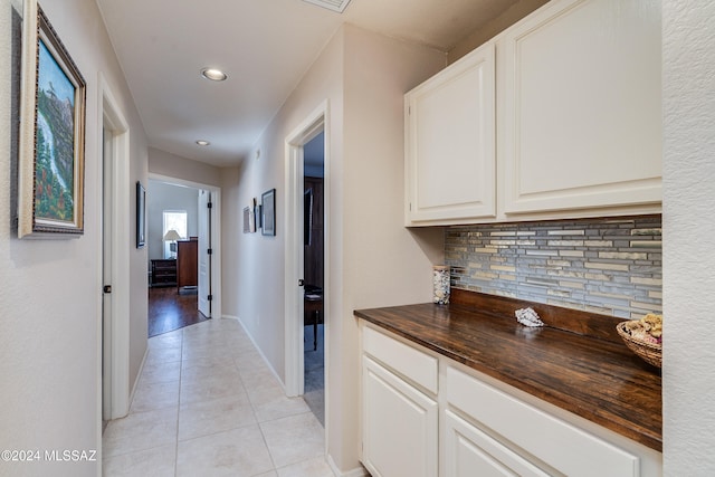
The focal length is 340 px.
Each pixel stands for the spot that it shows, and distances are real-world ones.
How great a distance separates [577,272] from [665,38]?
37.8 inches

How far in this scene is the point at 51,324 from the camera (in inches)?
42.6

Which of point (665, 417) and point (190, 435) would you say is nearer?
point (665, 417)

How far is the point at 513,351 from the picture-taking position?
45.2 inches

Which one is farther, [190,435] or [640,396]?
[190,435]

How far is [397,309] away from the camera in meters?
1.79

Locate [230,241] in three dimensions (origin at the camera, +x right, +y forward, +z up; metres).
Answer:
(-1.91, 5.19, -0.05)

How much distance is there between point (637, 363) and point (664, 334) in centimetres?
57

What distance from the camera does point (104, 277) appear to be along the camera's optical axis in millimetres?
2336

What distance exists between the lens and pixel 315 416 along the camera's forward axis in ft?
8.00

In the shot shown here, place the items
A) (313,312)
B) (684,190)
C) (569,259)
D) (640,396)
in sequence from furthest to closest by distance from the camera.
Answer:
(313,312)
(569,259)
(640,396)
(684,190)

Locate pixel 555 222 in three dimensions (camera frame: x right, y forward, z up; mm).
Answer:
(831, 1440, 66)

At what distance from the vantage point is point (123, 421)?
234cm

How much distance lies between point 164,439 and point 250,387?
0.81m

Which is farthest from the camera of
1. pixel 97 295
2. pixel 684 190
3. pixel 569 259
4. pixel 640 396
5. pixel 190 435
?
pixel 190 435

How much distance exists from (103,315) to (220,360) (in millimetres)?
1408

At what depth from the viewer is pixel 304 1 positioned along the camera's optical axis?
1.61 meters

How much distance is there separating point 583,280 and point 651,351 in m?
0.46

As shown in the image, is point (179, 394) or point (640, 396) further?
point (179, 394)

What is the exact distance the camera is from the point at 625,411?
0.75 metres

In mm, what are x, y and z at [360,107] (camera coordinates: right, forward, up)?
(15, 1791, 681)

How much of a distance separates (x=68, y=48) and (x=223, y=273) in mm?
4407

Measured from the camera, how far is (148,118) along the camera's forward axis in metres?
3.20
